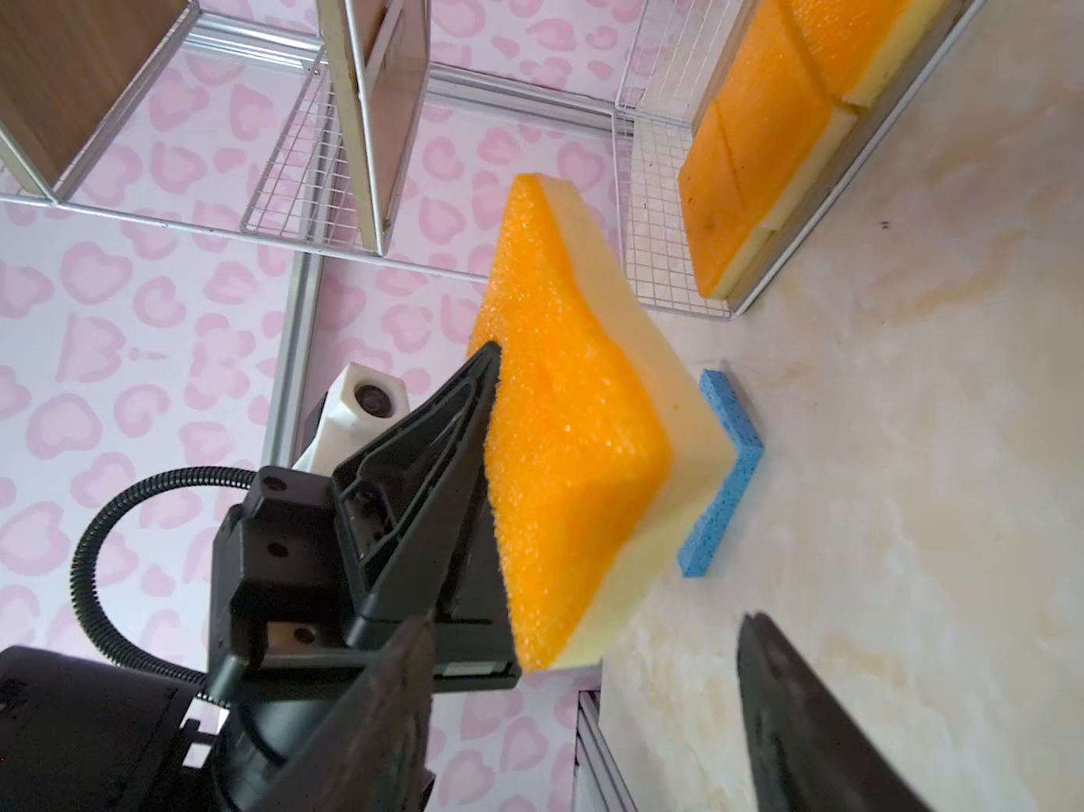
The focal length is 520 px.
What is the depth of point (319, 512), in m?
0.178
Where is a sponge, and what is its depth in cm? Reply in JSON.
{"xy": [609, 447], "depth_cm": 9.1}
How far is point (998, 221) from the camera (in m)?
0.188
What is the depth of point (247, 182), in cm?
66.1
